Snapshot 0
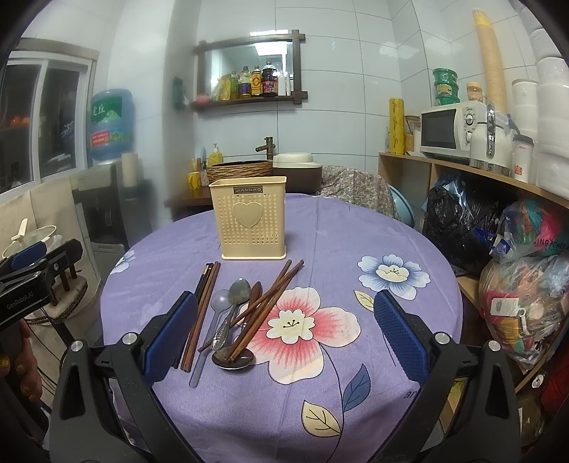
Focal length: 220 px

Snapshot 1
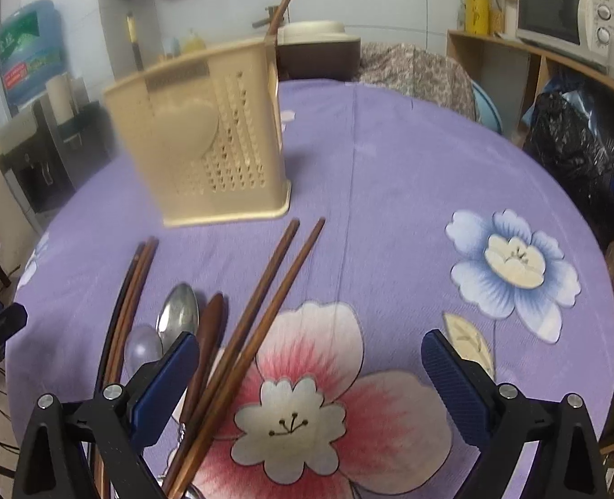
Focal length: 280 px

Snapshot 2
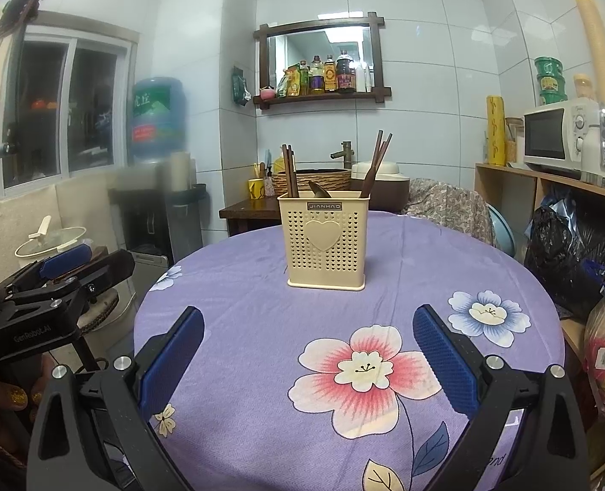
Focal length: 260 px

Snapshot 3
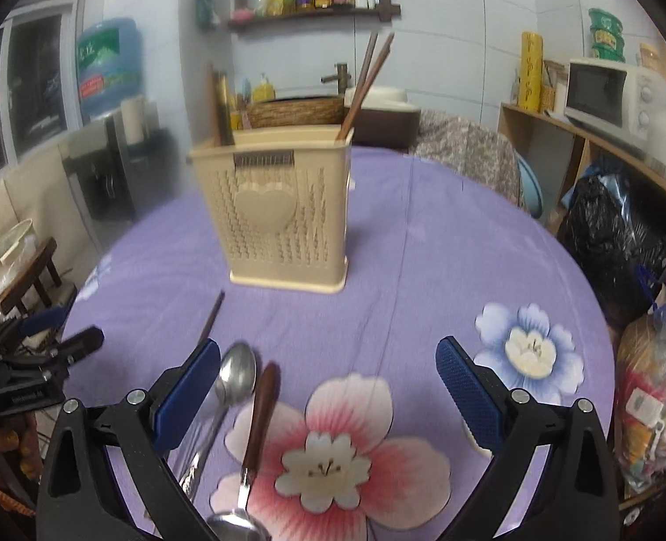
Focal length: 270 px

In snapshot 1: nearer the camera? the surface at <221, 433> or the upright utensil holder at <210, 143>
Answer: The surface at <221, 433>.
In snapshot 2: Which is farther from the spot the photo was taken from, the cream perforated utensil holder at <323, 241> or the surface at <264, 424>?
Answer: The cream perforated utensil holder at <323, 241>.
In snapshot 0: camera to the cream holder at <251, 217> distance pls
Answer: 40.3 centimetres.
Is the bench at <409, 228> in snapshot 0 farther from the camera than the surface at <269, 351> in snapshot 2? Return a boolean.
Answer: True
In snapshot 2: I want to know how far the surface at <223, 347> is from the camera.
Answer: 30.6 centimetres.
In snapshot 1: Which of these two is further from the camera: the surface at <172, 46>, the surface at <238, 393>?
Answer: The surface at <172, 46>.
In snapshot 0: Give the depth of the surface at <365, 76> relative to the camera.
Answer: 116.8 centimetres.
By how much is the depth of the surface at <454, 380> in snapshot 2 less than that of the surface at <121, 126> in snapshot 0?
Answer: 74.0 centimetres.
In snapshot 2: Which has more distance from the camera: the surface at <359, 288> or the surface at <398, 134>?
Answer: The surface at <398, 134>.
